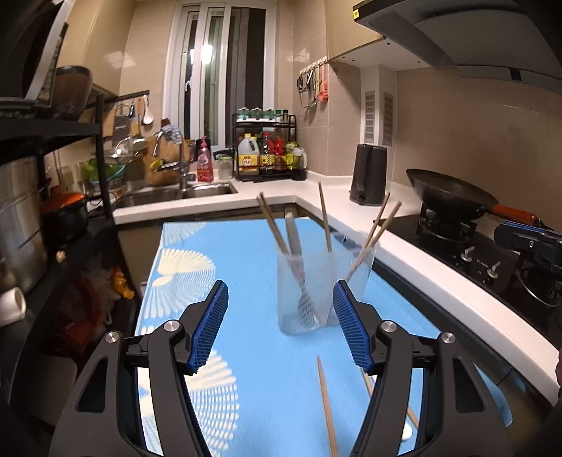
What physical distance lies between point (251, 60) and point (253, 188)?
3.269 feet

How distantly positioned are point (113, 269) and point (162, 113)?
972 mm

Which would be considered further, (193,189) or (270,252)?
(193,189)

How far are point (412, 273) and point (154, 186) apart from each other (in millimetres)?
1372

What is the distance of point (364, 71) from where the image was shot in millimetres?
896

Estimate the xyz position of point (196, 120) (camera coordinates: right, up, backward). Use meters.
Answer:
(-0.578, 0.734, -1.251)

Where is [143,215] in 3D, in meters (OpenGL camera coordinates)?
(-0.552, 0.053, -0.738)

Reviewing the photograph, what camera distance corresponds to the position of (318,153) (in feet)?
3.686

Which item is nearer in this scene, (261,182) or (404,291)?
(404,291)

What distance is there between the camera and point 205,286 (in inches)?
16.72

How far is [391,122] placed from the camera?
947 millimetres

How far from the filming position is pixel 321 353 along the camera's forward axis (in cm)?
28.5

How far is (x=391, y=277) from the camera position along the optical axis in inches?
18.10

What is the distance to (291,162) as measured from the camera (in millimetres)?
1287

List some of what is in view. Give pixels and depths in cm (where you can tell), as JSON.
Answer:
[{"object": "fork", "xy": [299, 267], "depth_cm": 27.2}, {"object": "clear plastic cup", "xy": [306, 292]}, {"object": "desk", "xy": [246, 245], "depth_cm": 58.3}]

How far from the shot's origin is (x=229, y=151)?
1.331 metres

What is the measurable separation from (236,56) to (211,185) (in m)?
0.958

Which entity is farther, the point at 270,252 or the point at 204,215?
the point at 204,215
